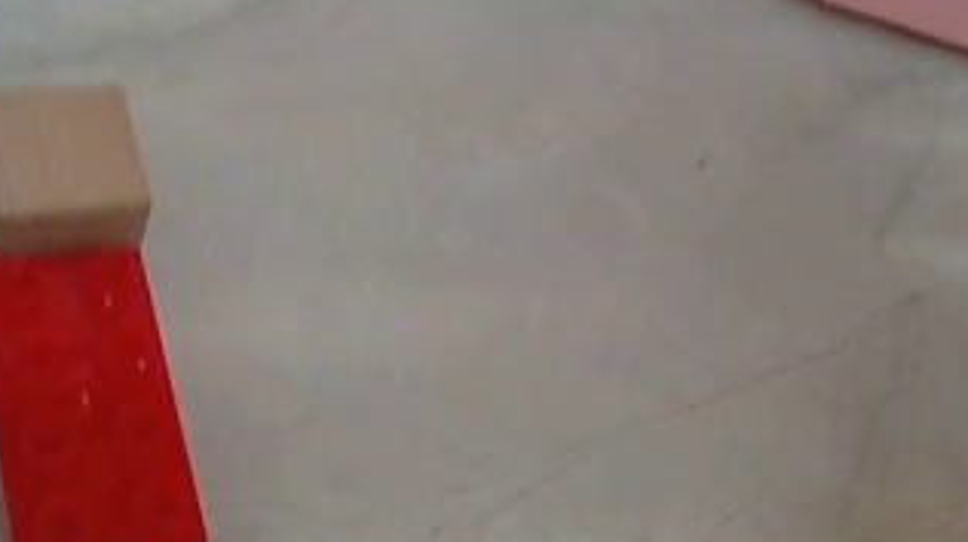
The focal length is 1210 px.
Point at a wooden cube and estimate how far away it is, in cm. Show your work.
Pixel: (56, 185)
Endpoints: (51, 88), (60, 250)
Span in pixels = sqrt((60 - 51)^2 + (250 - 88)^2) = 162 px
Physical span ≈ 3.3 cm
Distance from the camera = focal length * physical span / span in pixels = 1210 * 3.3 / 162 = 24.6 cm
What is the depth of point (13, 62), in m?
0.273
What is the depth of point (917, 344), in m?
0.346
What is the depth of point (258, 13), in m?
0.312
